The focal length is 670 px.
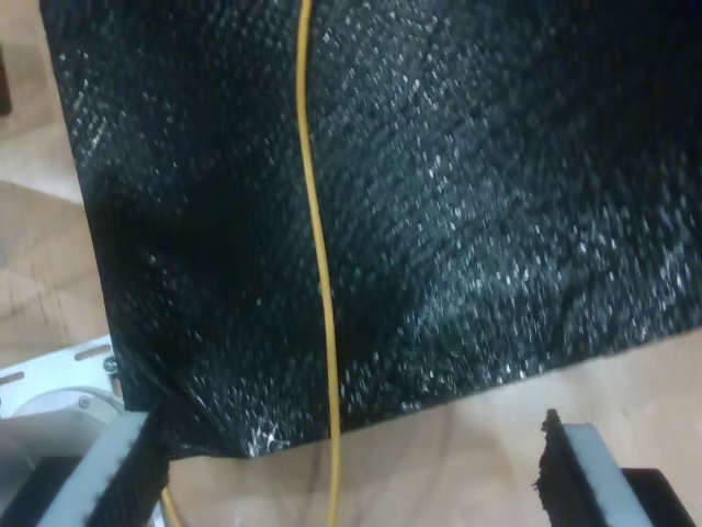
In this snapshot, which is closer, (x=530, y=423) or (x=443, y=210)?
(x=443, y=210)

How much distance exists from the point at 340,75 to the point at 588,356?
0.241 metres

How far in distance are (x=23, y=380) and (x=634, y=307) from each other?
463mm

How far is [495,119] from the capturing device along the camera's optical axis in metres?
0.431

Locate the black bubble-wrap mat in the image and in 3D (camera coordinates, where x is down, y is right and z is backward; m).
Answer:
[495, 220], at (-0.026, 0.086, -0.423)

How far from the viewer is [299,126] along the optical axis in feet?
1.468

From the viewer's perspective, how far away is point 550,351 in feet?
1.340

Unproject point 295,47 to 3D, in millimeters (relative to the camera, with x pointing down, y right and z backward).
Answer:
(-145, -43, -457)

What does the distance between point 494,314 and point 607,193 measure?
0.102 metres

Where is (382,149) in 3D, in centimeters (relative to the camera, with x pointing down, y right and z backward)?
(-7.3, 1.5, -43.9)

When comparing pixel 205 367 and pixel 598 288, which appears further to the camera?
pixel 205 367

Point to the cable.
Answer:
(321,276)

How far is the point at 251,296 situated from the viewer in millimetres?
443

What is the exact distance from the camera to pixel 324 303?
1.420ft

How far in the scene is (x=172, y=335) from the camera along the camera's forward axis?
17.76 inches

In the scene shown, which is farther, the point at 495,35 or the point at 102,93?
the point at 102,93

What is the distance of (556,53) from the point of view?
43.1cm

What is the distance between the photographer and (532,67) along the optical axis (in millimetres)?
432
